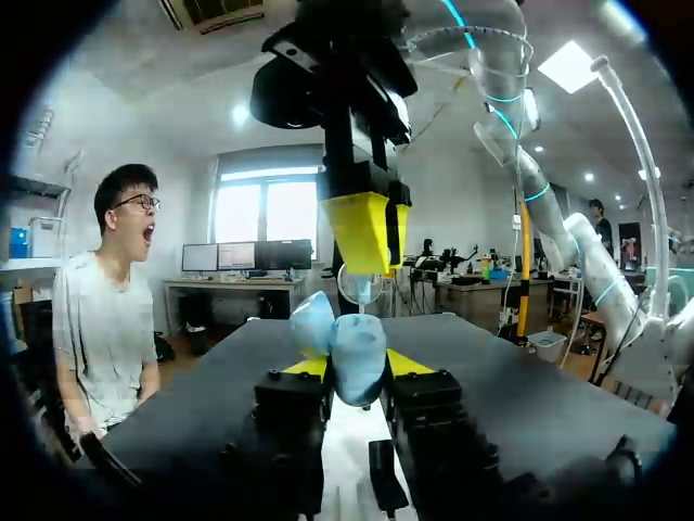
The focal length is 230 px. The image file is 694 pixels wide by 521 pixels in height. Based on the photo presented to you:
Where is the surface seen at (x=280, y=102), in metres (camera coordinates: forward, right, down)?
(0.111, -0.049, -0.103)

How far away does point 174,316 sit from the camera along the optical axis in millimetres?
2036

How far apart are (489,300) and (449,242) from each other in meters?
1.440

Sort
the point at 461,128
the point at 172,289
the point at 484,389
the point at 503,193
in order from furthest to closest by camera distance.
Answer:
the point at 503,193, the point at 461,128, the point at 172,289, the point at 484,389

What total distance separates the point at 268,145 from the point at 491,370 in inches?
126.95

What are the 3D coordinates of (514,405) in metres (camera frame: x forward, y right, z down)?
(0.204, 0.207, 0.184)

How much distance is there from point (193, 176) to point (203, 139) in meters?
0.576

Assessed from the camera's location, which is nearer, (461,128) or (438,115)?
(438,115)

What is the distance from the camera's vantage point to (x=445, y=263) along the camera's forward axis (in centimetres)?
181.0

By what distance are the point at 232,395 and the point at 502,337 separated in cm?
180.0

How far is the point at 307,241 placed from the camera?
235.3cm

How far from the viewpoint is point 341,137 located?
3.31 inches

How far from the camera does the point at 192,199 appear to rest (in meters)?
2.453

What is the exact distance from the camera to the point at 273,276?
7.644ft

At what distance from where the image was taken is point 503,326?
144.9 centimetres

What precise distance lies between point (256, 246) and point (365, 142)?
8.459 ft

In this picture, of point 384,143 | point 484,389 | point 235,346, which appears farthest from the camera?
point 235,346

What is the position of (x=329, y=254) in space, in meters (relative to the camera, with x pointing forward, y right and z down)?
(2.780, -0.345, -0.135)

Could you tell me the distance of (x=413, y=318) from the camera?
0.711 m

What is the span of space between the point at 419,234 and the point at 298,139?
1.979 m

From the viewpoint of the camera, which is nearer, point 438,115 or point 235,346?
point 235,346

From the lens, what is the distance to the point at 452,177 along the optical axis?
275.9 cm
